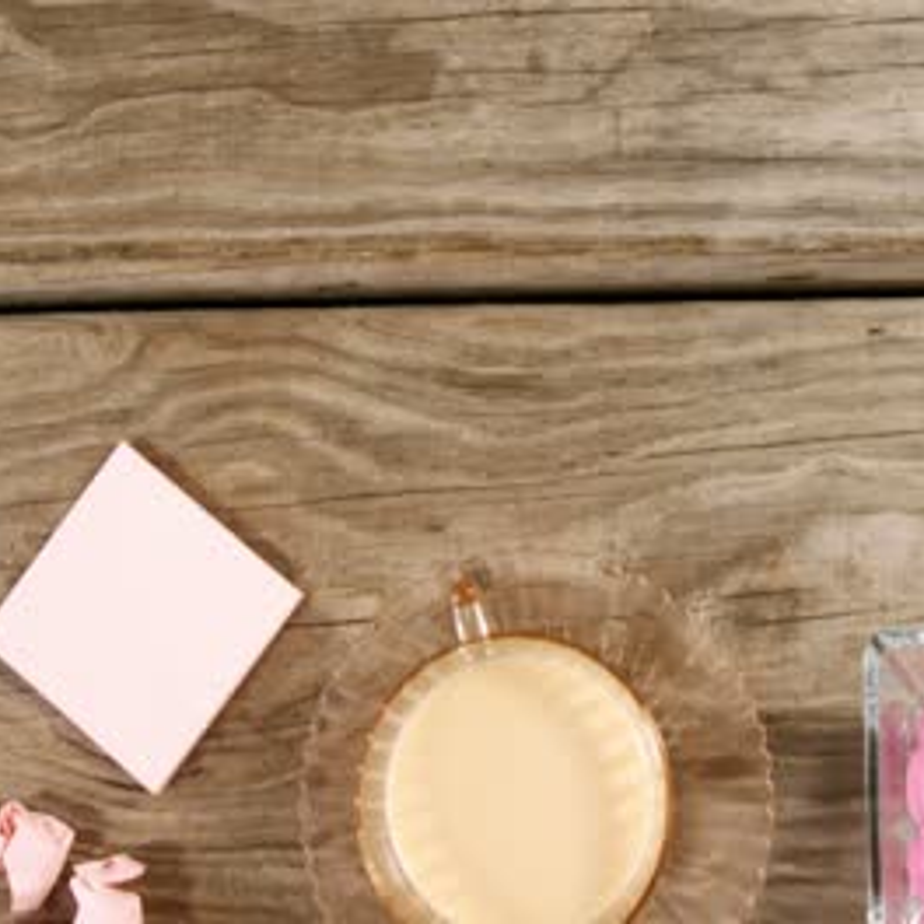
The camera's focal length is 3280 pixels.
- how far apart the pink square paper note near (x=141, y=617) and the crumpled pink paper near (x=19, y=848)
Report lengths in meters. A rough figure will do.
- 0.08 meters
